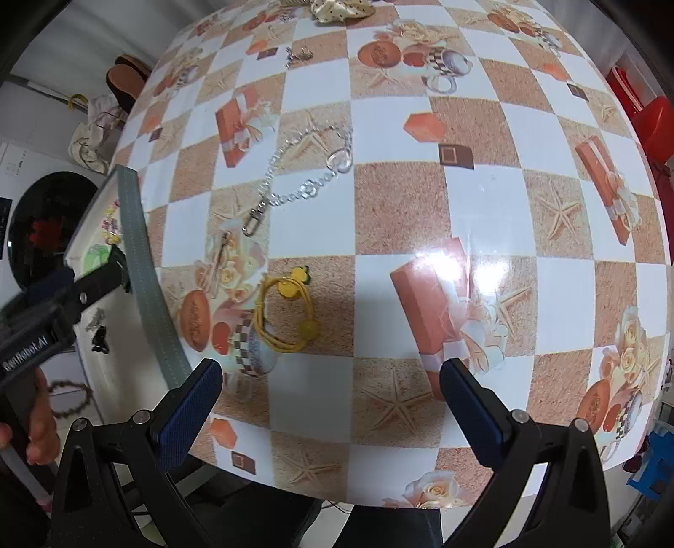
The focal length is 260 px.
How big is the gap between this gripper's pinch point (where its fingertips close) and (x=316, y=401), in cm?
5.9

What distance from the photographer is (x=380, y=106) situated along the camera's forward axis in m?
0.17

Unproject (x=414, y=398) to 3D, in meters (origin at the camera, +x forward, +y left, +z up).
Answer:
(0.152, -0.055, -0.072)

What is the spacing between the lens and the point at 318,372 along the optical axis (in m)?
0.17

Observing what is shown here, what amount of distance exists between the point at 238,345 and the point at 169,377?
69 mm

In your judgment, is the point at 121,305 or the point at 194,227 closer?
the point at 194,227

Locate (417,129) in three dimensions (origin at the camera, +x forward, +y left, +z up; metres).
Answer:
(0.157, -0.064, 0.117)

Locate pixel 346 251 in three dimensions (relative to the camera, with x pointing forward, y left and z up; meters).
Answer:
(0.169, -0.011, 0.024)

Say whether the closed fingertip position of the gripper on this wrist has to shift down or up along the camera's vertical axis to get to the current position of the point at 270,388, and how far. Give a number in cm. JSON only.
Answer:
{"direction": "down", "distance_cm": 3.8}

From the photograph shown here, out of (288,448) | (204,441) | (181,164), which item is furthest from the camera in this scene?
(181,164)

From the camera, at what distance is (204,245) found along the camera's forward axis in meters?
0.20

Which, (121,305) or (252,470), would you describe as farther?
(121,305)

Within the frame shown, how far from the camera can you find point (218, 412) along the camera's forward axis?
0.632 ft

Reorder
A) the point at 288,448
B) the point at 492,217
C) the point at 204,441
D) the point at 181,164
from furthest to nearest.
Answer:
the point at 181,164, the point at 204,441, the point at 288,448, the point at 492,217

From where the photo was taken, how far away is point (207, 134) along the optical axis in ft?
0.69

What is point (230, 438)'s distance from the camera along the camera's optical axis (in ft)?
0.62

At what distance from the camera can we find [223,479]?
828 millimetres

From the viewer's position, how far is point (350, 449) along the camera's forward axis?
0.16 m

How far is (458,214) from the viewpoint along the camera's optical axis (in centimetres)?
14.9

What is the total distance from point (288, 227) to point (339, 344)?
88 mm

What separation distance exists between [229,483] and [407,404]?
44.45 inches

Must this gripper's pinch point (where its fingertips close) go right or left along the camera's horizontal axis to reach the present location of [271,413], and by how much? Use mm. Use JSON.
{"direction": "left", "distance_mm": 46}

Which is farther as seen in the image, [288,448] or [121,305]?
[121,305]

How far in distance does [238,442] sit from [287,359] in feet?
0.32

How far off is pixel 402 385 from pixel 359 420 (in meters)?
0.04

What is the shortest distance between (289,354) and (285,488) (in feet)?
0.41

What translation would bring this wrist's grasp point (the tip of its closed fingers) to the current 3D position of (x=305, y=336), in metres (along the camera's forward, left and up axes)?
(0.043, 0.018, 0.004)
